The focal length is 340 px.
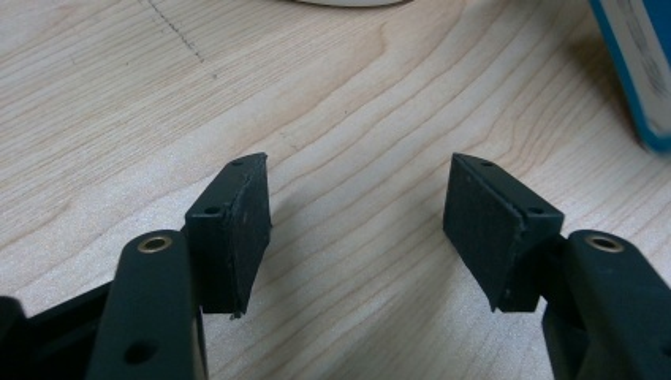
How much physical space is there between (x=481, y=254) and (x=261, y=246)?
53 mm

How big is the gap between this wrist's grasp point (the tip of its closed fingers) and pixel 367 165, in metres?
0.01

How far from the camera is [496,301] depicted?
0.07 metres

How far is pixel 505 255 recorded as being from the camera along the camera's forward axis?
0.07m

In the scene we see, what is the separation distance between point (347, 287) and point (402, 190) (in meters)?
0.04

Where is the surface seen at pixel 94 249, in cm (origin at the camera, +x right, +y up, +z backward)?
(-7.3, -1.8, -10.4)

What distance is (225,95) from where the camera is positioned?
0.13m

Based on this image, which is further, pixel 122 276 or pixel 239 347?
pixel 239 347

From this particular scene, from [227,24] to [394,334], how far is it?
139 millimetres

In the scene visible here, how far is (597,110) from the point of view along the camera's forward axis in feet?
0.42

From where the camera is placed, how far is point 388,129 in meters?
0.12

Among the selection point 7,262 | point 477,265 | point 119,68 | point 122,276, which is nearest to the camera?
point 122,276

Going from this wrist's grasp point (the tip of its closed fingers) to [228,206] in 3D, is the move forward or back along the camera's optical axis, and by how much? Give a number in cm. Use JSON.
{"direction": "back", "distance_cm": 4.3}

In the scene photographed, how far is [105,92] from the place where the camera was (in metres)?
0.13

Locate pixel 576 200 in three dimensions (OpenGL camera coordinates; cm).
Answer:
(8.0, -0.3, -11.3)

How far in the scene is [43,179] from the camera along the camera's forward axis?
0.11m

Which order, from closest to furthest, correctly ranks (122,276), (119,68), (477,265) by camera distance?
(122,276)
(477,265)
(119,68)

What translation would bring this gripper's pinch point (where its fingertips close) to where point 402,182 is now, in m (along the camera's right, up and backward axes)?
(0.013, 0.004, -0.004)

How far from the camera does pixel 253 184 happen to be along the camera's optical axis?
0.08 m

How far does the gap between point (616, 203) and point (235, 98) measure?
13.7cm

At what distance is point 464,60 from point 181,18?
123 mm

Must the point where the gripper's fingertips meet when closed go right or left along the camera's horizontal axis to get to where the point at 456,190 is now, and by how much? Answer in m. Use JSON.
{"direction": "right", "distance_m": 0.022}

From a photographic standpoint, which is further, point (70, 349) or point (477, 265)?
point (477, 265)

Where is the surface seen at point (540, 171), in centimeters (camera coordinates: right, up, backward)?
(7.0, 0.6, -11.7)

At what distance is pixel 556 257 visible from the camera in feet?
0.21

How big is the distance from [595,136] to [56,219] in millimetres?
186

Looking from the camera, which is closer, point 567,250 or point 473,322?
point 567,250
